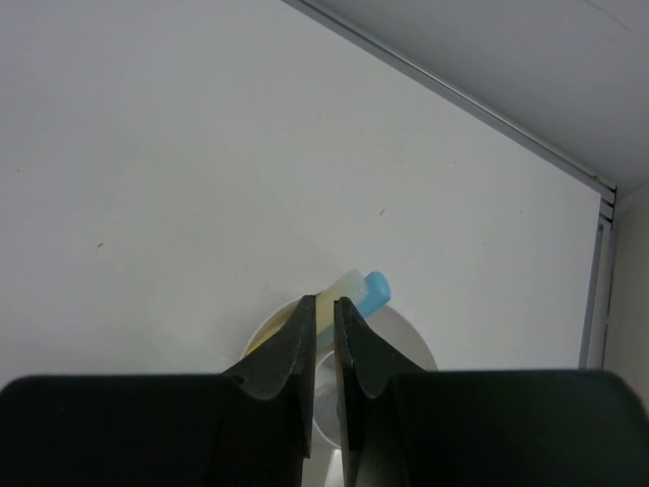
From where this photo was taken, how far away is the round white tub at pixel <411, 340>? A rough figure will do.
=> 12 in
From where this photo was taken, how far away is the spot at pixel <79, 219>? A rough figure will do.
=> 14 in
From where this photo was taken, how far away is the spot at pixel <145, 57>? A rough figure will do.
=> 17 in
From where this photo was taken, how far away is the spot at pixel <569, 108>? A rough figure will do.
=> 22 in
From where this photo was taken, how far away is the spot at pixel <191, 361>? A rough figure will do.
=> 13 in
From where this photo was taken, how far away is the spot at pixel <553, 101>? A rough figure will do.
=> 22 in
